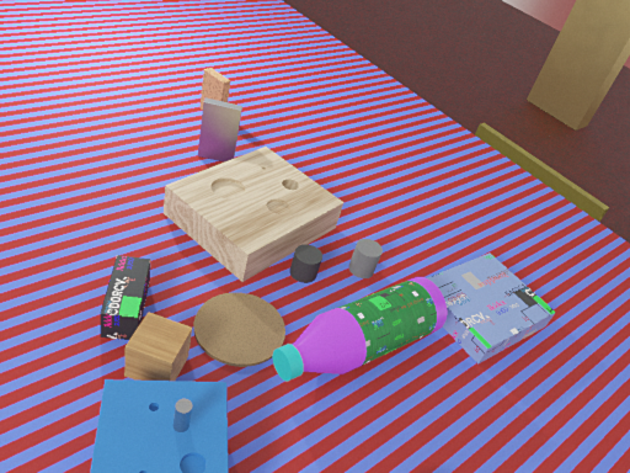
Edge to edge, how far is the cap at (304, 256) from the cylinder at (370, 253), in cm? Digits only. 4.2
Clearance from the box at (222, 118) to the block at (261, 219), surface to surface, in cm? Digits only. 3.2
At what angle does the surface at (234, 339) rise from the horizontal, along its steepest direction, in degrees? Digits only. 0
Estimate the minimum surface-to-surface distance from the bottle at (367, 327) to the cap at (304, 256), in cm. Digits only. 6.6
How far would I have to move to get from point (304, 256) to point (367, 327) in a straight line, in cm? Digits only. 12.7
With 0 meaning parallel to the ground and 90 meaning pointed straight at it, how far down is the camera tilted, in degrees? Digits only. 40
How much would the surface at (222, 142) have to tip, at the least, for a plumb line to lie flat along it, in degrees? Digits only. 0
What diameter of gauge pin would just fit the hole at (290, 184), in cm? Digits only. 2.2
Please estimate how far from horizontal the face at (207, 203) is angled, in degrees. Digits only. 0
